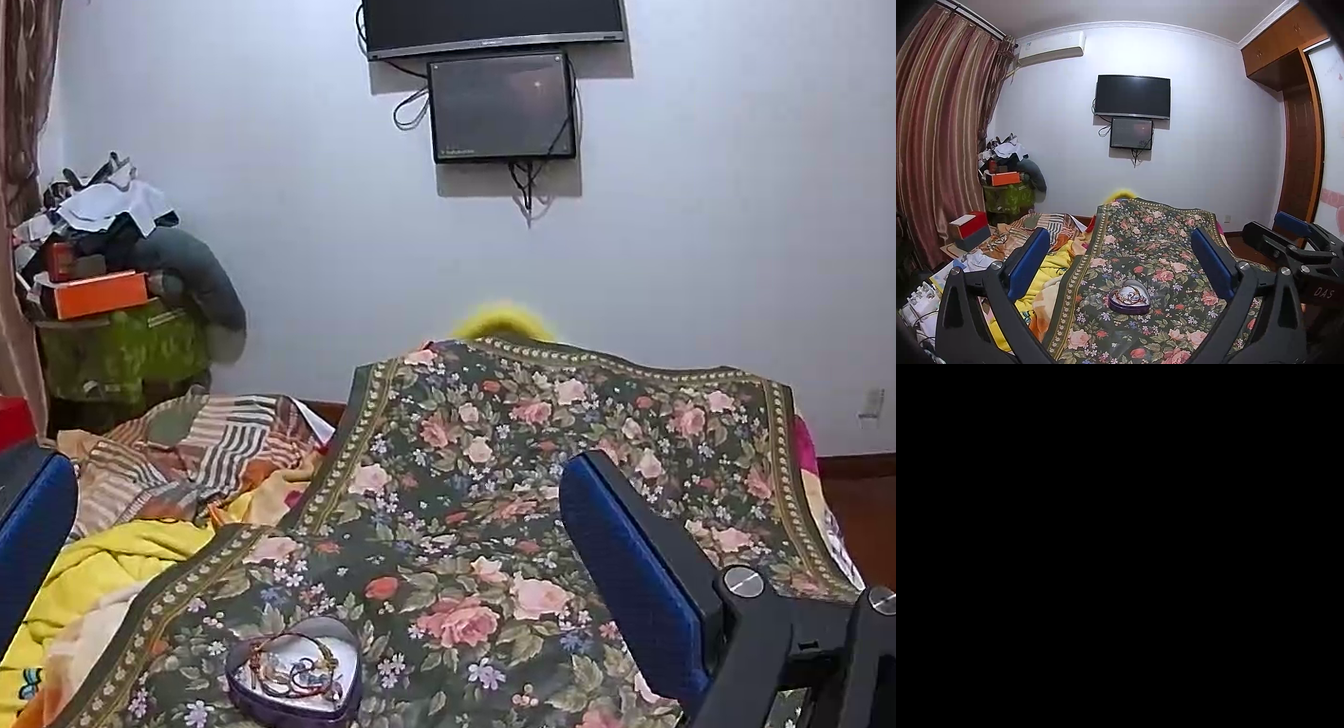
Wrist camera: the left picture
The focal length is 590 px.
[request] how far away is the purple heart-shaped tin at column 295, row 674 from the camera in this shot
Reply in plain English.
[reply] That's 37 centimetres.
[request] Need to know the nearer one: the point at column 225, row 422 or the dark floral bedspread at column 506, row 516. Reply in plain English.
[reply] Should be the dark floral bedspread at column 506, row 516.
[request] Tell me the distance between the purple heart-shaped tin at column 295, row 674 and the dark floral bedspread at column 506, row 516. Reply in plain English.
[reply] About 34 centimetres.
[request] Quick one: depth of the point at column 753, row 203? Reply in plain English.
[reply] 143 centimetres.
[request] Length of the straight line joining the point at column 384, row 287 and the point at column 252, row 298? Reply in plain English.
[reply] Estimated: 46 centimetres.
